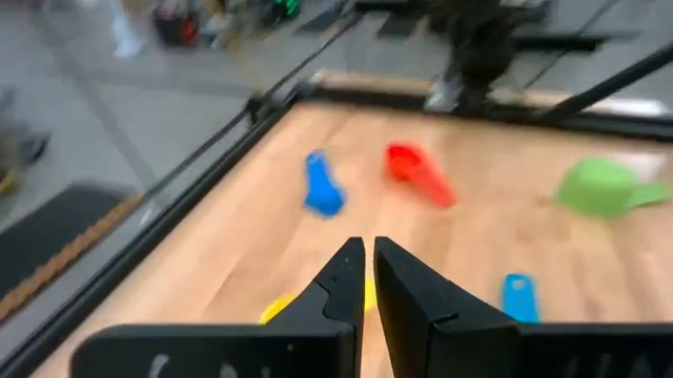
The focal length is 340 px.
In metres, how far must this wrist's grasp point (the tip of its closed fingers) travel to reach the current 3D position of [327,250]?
0.31

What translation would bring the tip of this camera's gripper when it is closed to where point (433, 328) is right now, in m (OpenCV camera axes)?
(0.005, 0.003, -0.054)

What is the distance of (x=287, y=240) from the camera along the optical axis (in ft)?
1.40

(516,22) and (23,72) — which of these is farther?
(23,72)

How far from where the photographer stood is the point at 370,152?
58.2 centimetres

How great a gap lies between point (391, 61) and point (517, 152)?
9.742 feet

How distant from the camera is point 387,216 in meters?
0.46

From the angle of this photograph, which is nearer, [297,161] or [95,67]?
[297,161]

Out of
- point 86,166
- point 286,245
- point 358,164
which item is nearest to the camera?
point 286,245

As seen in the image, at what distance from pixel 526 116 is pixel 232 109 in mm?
2387

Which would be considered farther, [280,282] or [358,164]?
[358,164]

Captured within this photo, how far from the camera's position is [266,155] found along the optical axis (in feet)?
1.91

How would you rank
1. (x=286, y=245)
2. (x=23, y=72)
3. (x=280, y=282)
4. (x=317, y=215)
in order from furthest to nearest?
(x=23, y=72) > (x=317, y=215) > (x=286, y=245) > (x=280, y=282)

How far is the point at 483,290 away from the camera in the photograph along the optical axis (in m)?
0.36

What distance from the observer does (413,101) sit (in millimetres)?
699

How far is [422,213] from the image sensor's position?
461 mm

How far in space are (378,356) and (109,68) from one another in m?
4.22

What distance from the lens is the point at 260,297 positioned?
1.194ft

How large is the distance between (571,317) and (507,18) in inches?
14.52

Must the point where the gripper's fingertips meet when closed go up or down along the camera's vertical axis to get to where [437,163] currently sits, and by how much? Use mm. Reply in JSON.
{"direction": "up", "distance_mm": 66}

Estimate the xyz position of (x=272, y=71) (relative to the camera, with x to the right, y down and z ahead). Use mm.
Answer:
(-636, -1147, 3243)

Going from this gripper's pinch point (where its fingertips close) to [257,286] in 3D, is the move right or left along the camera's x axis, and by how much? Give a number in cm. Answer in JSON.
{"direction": "left", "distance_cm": 10.1}

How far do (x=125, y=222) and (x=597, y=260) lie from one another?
6.141ft

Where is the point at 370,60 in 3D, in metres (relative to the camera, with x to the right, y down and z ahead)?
(0.306, -1.295, 3.341)

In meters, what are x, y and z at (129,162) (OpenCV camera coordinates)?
(-1.300, -0.185, 2.095)

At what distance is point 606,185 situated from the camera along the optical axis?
0.43 meters

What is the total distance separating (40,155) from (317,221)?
2.58 meters
